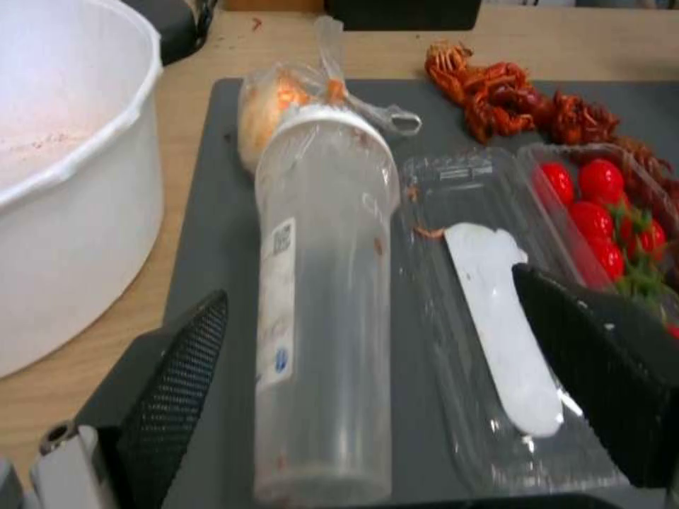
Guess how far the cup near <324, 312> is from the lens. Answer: 5.7 inches.
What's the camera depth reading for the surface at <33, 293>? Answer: I'd estimate 6.3 inches.
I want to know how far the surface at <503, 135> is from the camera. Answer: Approximately 13.8 inches.
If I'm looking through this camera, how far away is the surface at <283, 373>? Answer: I'd say 5.4 inches.
